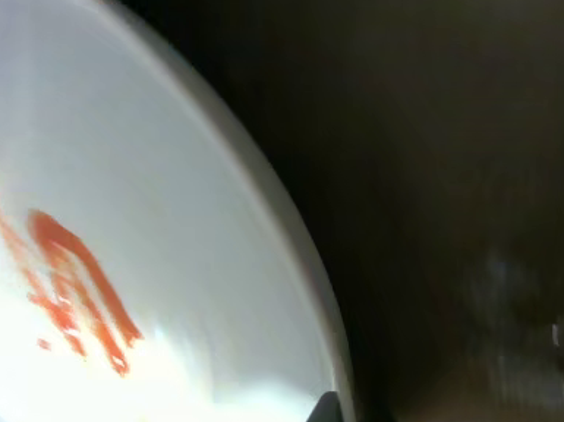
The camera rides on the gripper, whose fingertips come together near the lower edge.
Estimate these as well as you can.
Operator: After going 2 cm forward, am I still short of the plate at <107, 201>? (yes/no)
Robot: Yes
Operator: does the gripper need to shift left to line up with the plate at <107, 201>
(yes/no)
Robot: Yes
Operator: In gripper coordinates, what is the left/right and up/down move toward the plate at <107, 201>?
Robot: Left by 5.8 cm and up by 3.4 cm
